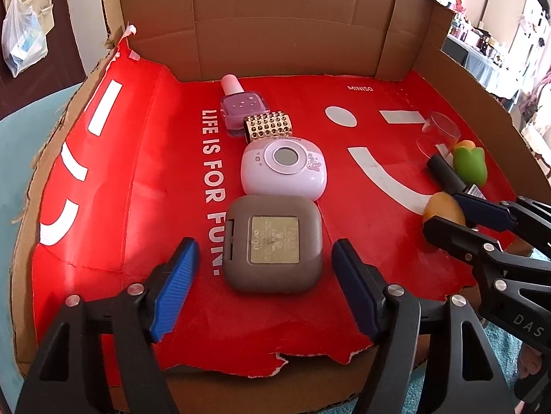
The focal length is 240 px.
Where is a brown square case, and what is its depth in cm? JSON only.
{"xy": [274, 249], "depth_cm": 10.6}
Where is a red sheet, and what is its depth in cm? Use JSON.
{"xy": [144, 174], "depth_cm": 13.5}
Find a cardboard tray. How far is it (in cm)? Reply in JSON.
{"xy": [274, 26], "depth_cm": 19.6}
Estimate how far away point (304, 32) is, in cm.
20.5
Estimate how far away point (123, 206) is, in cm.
11.5
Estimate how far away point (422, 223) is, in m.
0.138
